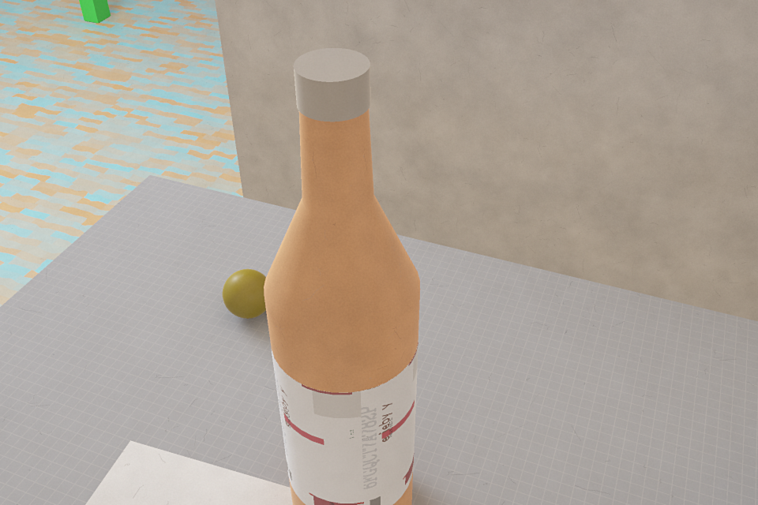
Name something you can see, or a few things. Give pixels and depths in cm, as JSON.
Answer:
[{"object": "bottle", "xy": [343, 306], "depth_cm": 33.8}]

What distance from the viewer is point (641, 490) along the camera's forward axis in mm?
495

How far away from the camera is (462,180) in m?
0.86

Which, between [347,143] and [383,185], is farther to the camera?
[383,185]

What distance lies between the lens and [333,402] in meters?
0.37

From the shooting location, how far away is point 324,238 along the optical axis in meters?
0.33

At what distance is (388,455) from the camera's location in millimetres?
409

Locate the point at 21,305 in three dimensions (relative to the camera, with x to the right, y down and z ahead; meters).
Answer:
(-0.296, 0.044, 0.633)

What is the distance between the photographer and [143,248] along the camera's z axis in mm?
690

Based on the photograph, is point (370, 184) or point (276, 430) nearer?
point (370, 184)

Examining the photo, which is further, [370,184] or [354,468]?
[354,468]

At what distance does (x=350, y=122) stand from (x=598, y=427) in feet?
1.09

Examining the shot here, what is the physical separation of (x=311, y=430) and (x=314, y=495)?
60 millimetres

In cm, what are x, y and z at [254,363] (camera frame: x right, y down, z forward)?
(-9.5, 8.5, 58.2)

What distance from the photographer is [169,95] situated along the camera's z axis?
2.58 metres

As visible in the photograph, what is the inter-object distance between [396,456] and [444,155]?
1.604 ft

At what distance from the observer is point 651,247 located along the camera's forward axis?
2.688 feet

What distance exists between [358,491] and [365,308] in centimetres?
13.2
